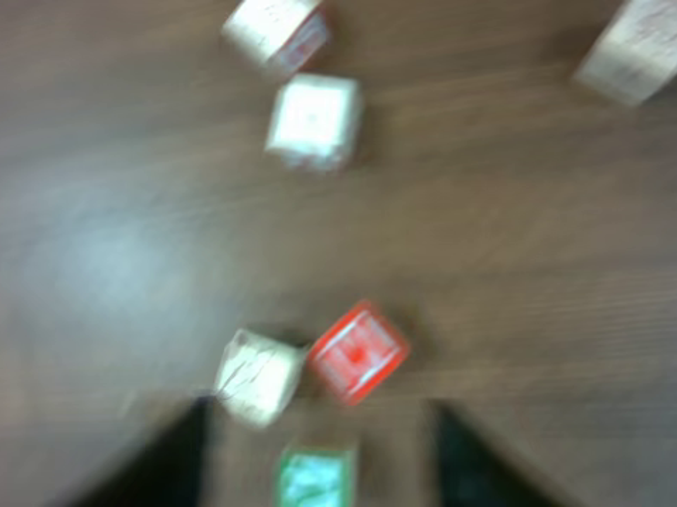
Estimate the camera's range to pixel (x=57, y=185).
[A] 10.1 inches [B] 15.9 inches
A
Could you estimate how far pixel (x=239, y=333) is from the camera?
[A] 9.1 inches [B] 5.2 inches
A
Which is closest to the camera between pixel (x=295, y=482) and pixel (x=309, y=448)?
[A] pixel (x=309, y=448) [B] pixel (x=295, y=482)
B
